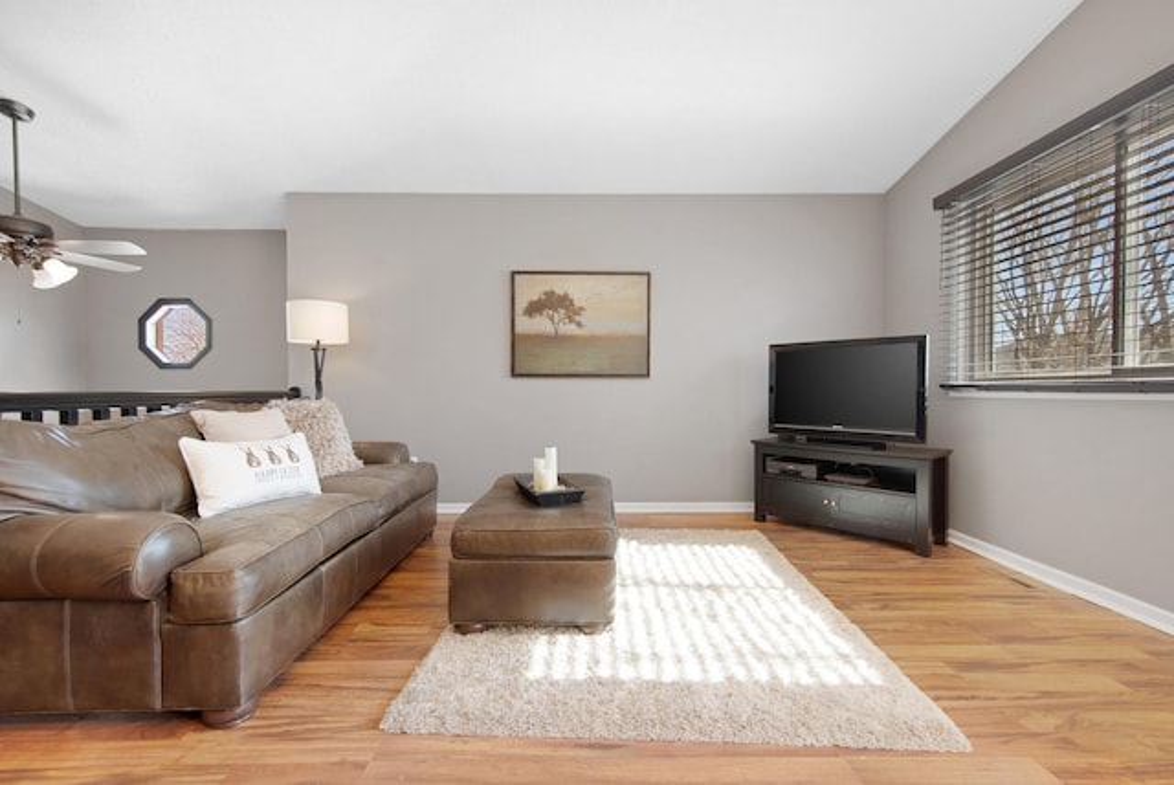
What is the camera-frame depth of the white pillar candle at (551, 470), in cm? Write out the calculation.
Opposite edges: (550, 446), (552, 489)
Real span parallel to the image plane ≈ 19.2 cm
Span in the image = √((552 − 550)² + (489 − 446)²) = 43 px
Focal length ≈ 490 px
Distance = focal length × real span / span in the image = 490 × 19.2 / 43 = 218.8 cm
